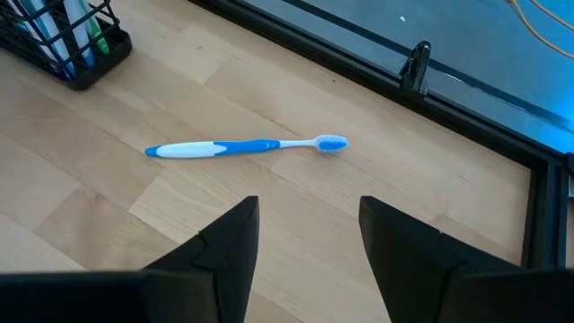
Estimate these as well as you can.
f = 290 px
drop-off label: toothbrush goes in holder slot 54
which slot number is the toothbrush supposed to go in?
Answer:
it's supposed to go in slot 54.
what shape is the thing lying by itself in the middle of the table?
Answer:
it's long and thin, like a stick with a slightly wider head.
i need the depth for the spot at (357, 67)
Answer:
12.5 in
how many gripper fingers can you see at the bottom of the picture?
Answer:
there are two gripper fingers.
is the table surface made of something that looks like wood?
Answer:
yes, it looks like light wood.
